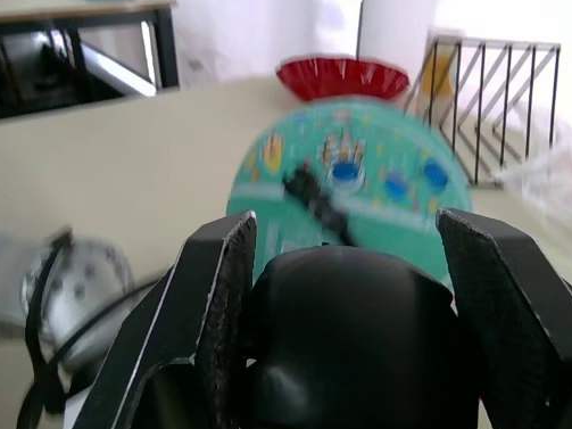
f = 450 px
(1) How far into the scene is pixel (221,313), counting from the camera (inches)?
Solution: 2.8
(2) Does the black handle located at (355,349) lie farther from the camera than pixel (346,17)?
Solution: No
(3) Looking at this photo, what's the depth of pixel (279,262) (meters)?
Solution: 0.085
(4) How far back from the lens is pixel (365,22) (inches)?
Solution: 39.5
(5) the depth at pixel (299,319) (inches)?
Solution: 2.9
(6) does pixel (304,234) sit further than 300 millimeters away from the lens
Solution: No
